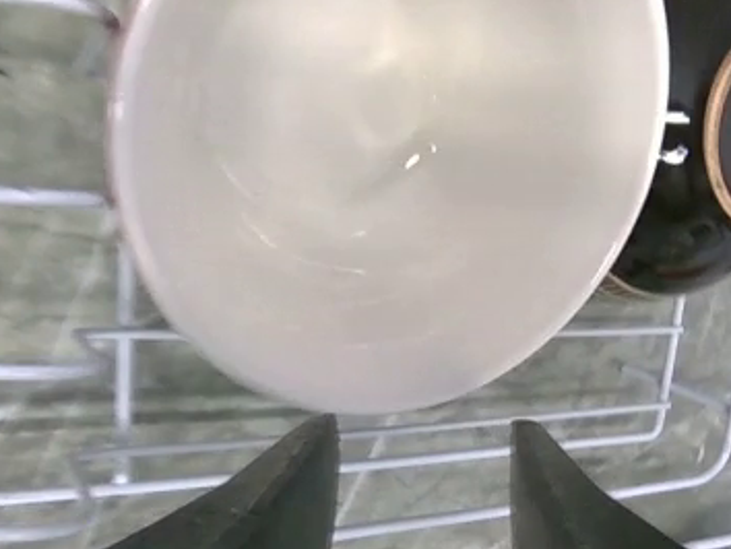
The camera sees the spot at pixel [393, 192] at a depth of 17.9 cm.
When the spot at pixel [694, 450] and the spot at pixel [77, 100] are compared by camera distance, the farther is the spot at pixel [694, 450].
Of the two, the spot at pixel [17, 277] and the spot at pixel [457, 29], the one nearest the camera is the spot at pixel [457, 29].
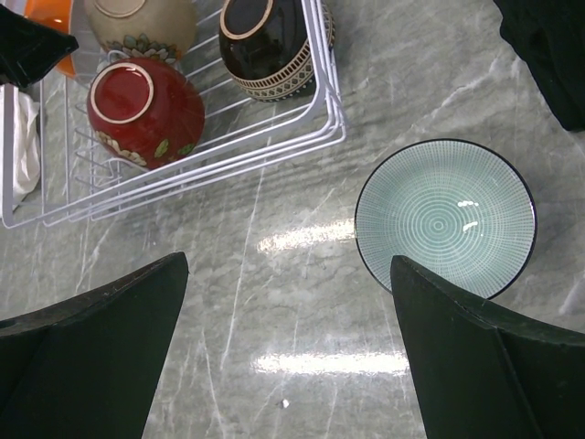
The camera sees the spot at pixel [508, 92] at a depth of 27.3 cm.
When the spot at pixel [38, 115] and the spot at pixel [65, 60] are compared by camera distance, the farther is the spot at pixel [38, 115].
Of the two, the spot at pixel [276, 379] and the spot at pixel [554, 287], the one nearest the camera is the spot at pixel [554, 287].
